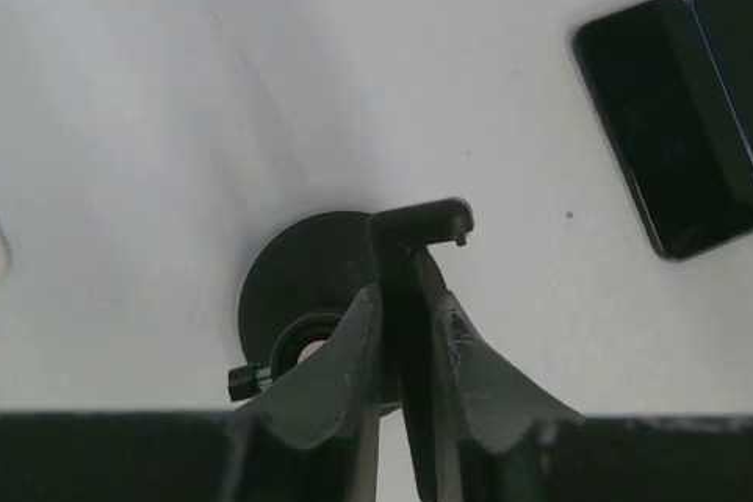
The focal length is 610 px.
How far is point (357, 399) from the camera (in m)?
0.082
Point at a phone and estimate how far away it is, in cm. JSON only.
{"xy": [641, 55], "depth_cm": 35.0}
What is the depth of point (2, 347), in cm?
31.9
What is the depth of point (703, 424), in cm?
3.4
